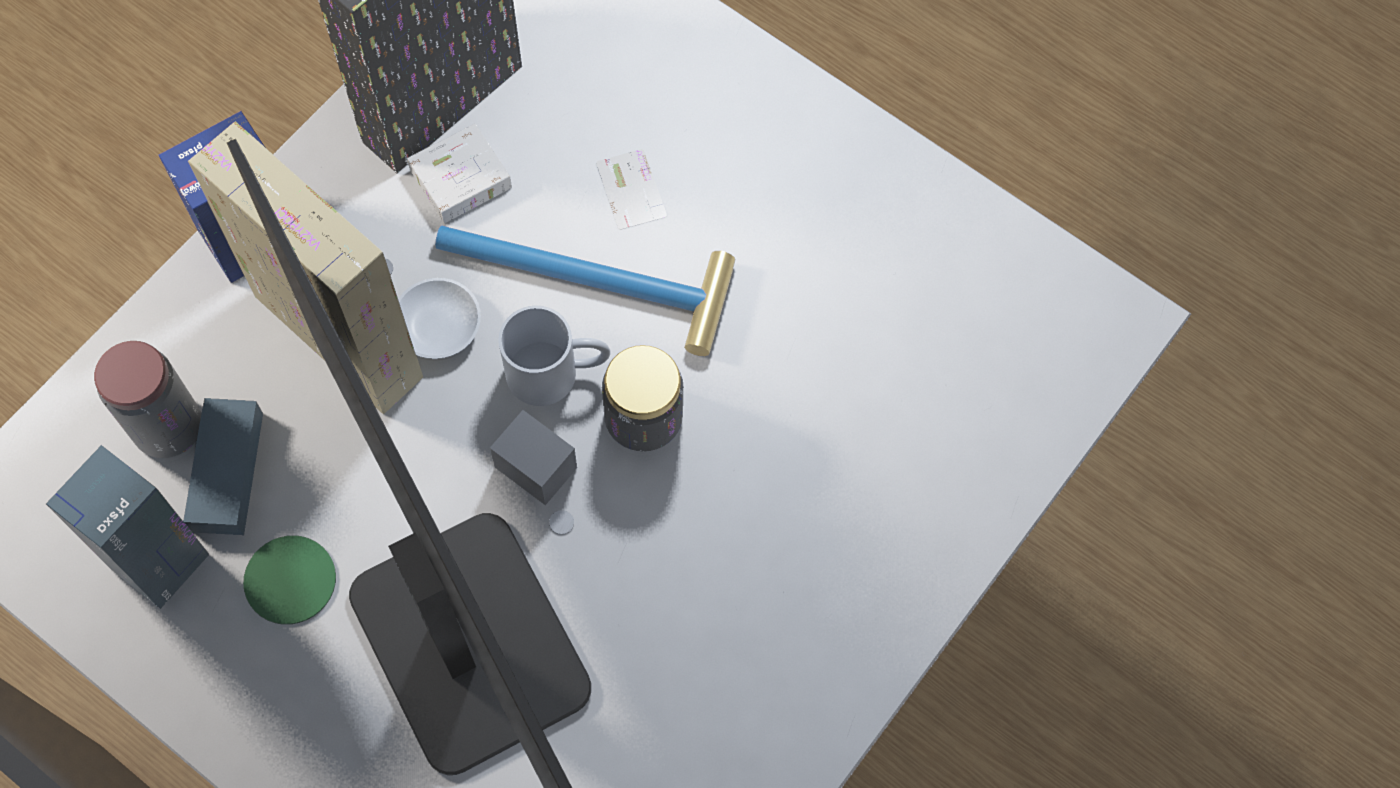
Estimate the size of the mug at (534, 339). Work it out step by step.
Real size ≈ 9.2 cm
Edges: (512, 313), (572, 384)
Size in the image = √((572 − 512)² + (384 − 313)²) = 93 px
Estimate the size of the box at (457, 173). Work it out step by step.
Real size ≈ 8.6 cm
Edges: (424, 191), (495, 154)
Size in the image = √((495 − 424)² + (191 − 154)²) = 80 px
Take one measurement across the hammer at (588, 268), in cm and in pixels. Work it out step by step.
Real size ≈ 30.5 cm
Edges: (440, 227), (722, 306)
Size in the image = √((722 − 440)² + (306 − 227)²) = 293 px
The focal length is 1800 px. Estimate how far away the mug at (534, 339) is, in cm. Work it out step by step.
Distance from the camera = focal length × real size / size in the image = 1800 × 9.2 / 93 = 178.1 cm
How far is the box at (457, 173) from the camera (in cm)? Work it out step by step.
Distance from the camera = focal length × real size / size in the image = 1800 × 8.6 / 80 = 193.5 cm
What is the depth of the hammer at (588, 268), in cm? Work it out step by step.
Distance from the camera = focal length × real size / size in the image = 1800 × 30.5 / 293 = 187.4 cm
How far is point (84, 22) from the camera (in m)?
3.001
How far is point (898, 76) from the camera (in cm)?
299.1
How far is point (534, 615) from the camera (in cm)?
173.3
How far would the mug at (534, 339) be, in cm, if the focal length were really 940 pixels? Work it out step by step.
Distance from the camera = focal length × real size / size in the image = 940 × 9.2 / 93 = 93.0 cm
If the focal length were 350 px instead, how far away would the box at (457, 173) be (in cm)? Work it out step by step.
Distance from the camera = focal length × real size / size in the image = 350 × 8.6 / 80 = 37.6 cm
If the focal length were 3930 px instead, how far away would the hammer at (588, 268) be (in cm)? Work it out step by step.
Distance from the camera = focal length × real size / size in the image = 3930 × 30.5 / 293 = 409.1 cm
